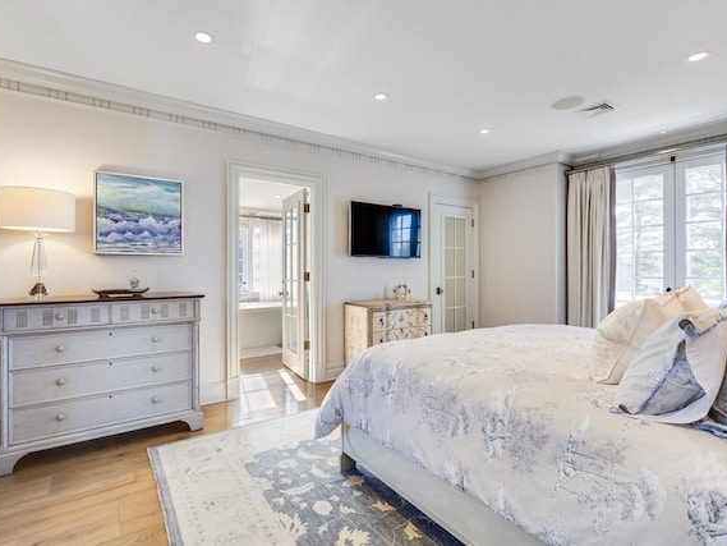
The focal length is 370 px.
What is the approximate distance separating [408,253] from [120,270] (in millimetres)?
3024

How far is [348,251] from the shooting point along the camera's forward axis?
4137 millimetres

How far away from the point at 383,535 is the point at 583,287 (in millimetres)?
3854

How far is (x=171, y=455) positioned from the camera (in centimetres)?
232

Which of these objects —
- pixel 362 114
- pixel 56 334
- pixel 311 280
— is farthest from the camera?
pixel 311 280

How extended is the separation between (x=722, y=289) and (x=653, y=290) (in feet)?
1.75

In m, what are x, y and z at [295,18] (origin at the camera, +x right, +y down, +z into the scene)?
(-0.37, -1.38, 2.00)

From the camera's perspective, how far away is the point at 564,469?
3.75 feet

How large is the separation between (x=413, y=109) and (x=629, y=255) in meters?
2.92

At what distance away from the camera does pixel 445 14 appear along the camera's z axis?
199 centimetres

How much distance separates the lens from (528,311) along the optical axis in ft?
16.0

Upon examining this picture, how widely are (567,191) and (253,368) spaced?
4.41m

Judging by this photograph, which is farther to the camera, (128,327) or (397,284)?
(397,284)

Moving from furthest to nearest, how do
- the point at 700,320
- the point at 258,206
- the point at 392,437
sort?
the point at 258,206 → the point at 392,437 → the point at 700,320

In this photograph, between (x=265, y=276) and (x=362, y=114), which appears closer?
(x=362, y=114)

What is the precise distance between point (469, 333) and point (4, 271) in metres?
3.18

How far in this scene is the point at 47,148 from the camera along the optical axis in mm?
2584

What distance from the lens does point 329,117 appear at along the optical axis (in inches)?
131

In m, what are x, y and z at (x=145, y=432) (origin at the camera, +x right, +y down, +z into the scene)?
(-1.62, 1.19, 2.69)

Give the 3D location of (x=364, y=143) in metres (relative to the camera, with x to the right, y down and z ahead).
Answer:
(0.01, -1.43, 4.09)

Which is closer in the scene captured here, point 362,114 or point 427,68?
point 427,68

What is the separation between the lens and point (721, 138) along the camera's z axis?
141 inches

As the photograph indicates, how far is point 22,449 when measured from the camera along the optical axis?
2.13 m
